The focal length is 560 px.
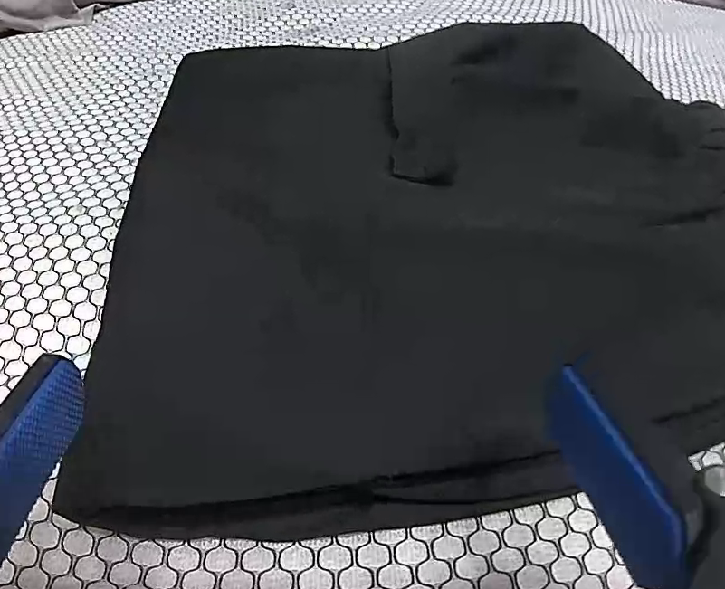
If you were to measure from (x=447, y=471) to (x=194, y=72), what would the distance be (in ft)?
0.85

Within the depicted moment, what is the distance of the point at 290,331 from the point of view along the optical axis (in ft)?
0.67

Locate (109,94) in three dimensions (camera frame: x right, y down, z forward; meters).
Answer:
(-0.197, -0.153, 0.387)

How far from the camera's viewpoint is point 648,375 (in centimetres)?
20.8

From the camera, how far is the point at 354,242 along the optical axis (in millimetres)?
235

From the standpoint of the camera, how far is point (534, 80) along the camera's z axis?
32.0 cm

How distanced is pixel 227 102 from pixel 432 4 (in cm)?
36.5

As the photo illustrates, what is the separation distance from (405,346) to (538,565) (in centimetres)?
10.3

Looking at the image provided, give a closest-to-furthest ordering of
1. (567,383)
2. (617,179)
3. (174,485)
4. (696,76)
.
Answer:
(567,383), (174,485), (617,179), (696,76)

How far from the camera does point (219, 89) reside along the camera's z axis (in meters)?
0.29

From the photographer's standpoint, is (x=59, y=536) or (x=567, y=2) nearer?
(x=59, y=536)

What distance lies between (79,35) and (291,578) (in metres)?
0.52

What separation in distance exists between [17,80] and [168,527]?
1.363ft

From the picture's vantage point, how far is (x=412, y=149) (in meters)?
0.27

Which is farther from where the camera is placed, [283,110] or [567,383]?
[283,110]

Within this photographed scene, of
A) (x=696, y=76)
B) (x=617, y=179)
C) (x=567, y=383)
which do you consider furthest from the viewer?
(x=696, y=76)

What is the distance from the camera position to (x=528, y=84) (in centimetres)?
31.6

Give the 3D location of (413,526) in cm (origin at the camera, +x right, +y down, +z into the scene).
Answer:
(2.0, 8.7, 19.7)

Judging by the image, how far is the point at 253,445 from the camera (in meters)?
0.18

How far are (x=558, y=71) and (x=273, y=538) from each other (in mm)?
312

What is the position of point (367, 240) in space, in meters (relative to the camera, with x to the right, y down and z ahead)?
(0.002, -0.023, 0.236)

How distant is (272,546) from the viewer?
18.9cm
